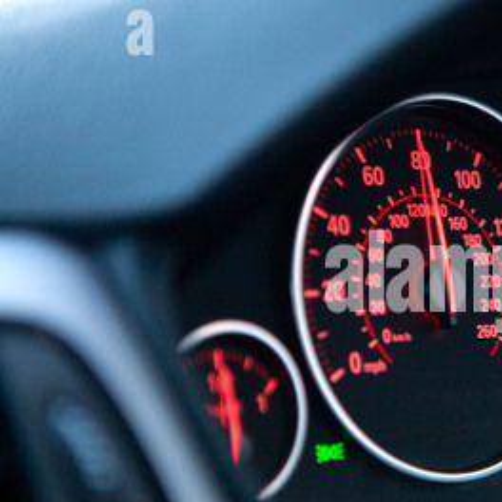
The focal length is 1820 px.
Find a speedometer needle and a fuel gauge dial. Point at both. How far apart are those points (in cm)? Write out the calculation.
Speedometer needle: pixel (438, 223), depth ~ 48.8 cm
Fuel gauge dial: pixel (251, 396), depth ~ 45.9 cm
Gap in the image plane ~ 6.5 cm
Depth gap = 48.8 - 45.9 = 2.9 cm
Straight-line distance = sqrt(gap in the image plane**2 + depth gap**2) = sqrt(6.5**2 + 2.9**2) = 7.1 cm
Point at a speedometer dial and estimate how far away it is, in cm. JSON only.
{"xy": [438, 289], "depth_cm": 47.7}
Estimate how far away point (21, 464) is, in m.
0.298
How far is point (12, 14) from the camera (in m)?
0.351
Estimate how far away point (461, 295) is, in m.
0.483
